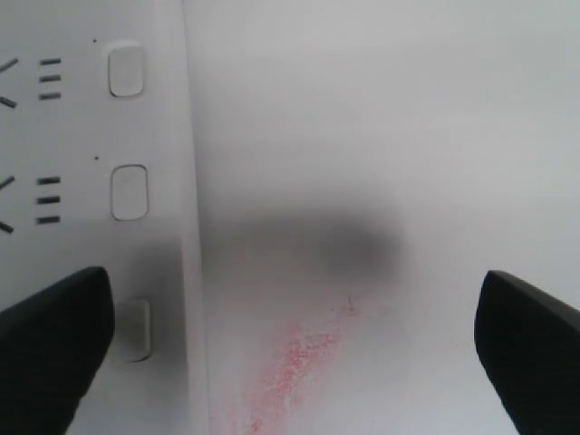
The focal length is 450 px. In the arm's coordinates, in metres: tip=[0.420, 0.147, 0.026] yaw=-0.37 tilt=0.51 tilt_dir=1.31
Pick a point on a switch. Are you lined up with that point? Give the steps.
Switch: pixel (137, 331)
Spot straight below the gripper: (297, 309)
Error right in the image ≈ -0.046 m
Error up in the image ≈ -0.004 m
Image right, in the arm's axes = (cos(yaw), sin(yaw)) = (cos(-0.37), sin(-0.37)) = (0.932, -0.362)
Image up, in the arm's axes = (-sin(yaw), cos(yaw)) = (0.362, 0.932)
Move = error right × image right + error up × image up = -0.046 × (0.932, -0.362) + (-0.004) × (0.362, 0.932) = (-0.044, 0.013) m
New position = tip + move = (0.420, 0.147) + (-0.044, 0.013) = (0.376, 0.160) m
Distance to move = √((-0.044)² + 0.013²) = 0.046 m
Lined up (within 0.02 m)? 0.046 ≥ 0.02, so no
